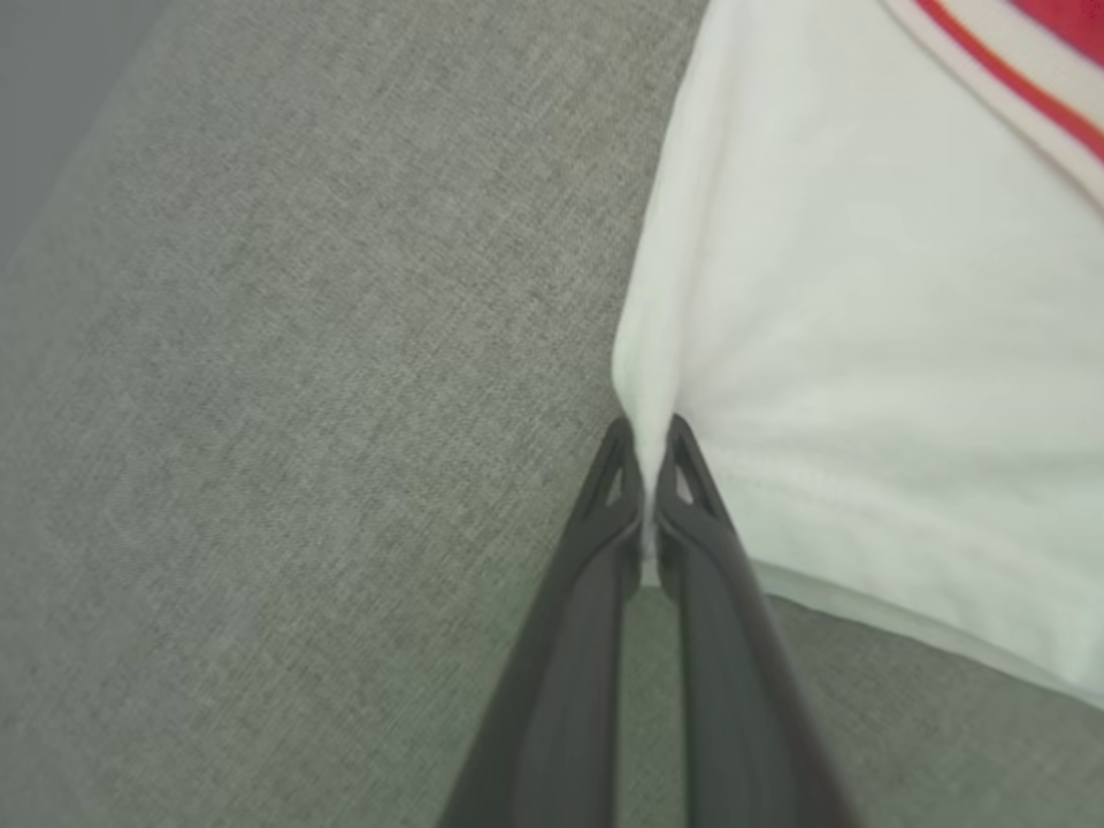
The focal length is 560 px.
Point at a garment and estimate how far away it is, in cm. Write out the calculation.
Pixel: (1019, 478)
Edges: (901, 632), (1100, 67)
Span in pixels = sqrt((1100 - 901)^2 + (632 - 67)^2) = 599 px
True span: about 11.1 cm
Distance = focal length * true span / span in pixels = 560 * 11.1 / 599 = 10.4 cm
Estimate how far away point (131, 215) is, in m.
0.144
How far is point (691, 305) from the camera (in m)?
0.108
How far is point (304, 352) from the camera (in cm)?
12.6
